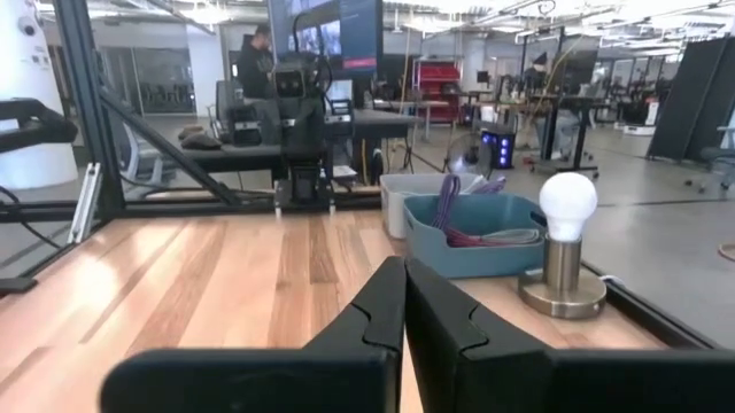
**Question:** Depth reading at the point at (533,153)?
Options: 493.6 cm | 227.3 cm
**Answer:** 493.6 cm

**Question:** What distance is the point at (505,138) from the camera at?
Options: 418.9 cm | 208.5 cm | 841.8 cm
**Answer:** 418.9 cm

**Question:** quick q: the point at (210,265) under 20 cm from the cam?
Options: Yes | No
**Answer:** No

